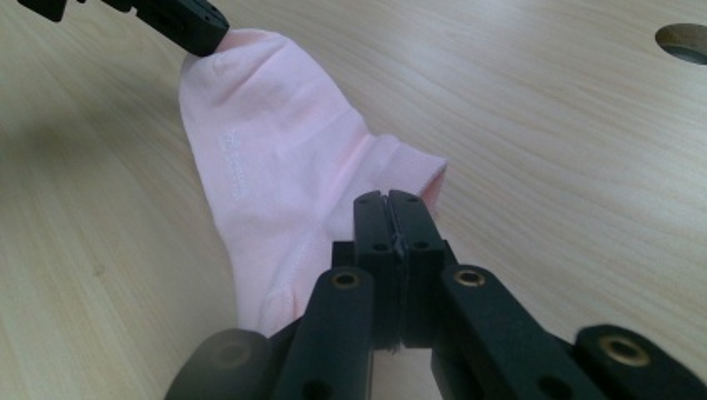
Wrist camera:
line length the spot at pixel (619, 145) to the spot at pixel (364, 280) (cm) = 19.8
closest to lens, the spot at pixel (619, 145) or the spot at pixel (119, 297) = spot at pixel (119, 297)
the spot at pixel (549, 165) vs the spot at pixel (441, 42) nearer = spot at pixel (549, 165)
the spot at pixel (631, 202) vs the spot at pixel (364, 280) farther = spot at pixel (631, 202)
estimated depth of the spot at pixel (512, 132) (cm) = 21.0
